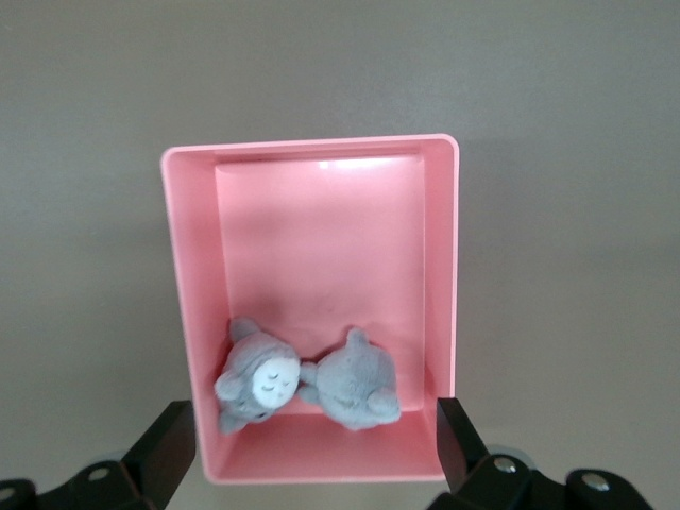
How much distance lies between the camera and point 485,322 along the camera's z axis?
45.4 cm

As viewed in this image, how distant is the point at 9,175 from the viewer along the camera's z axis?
17.05 inches

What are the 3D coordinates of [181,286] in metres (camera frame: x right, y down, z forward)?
(-0.141, 0.026, 0.359)

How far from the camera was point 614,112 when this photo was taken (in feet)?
1.313

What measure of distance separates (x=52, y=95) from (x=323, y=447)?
0.461 metres

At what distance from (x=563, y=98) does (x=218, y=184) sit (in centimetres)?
35.7

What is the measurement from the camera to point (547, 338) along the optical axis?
17.95 inches

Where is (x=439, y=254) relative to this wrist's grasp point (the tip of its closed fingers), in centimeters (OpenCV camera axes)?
(10.0, -6.2, 21.6)

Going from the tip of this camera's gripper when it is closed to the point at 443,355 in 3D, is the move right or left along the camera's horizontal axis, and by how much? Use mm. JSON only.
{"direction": "right", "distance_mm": 105}

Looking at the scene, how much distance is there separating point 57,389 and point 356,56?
0.510m

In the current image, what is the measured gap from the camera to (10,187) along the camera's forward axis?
436 mm

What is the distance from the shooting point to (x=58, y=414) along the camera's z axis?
1.629 feet

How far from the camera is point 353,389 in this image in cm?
40.7

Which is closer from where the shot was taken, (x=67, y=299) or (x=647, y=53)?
(x=647, y=53)

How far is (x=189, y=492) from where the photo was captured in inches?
20.30

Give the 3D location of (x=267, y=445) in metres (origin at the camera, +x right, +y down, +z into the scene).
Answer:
(-0.082, 0.206, 0.445)

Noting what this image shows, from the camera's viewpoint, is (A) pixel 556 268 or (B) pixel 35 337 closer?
(A) pixel 556 268

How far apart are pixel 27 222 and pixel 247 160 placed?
255mm

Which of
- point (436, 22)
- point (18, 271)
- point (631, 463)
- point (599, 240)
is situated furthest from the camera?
point (631, 463)

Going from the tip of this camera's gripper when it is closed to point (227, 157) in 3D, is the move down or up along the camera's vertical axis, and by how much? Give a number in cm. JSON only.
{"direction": "up", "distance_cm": 15.4}

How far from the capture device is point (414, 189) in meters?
0.424

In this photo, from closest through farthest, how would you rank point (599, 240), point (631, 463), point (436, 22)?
point (436, 22), point (599, 240), point (631, 463)

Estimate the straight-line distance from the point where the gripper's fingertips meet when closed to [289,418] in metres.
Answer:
0.354

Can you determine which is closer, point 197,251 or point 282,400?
point 197,251

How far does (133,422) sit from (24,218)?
0.871 feet

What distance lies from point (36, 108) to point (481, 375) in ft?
1.823

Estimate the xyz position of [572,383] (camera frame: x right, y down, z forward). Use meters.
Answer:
(0.263, 0.145, 0.467)
